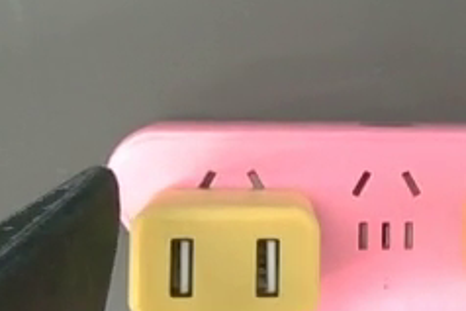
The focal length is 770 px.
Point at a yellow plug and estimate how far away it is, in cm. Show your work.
Pixel: (218, 255)
Endpoints: (130, 258), (318, 258)
Apparent size = 318 - 130 = 188 px
True size ~ 4.1 cm
Depth = focal length * true size / apparent size = 770 * 4.1 / 188 = 16.8 cm
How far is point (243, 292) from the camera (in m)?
0.166
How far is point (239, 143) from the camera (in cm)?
20.8
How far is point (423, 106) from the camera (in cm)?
23.7
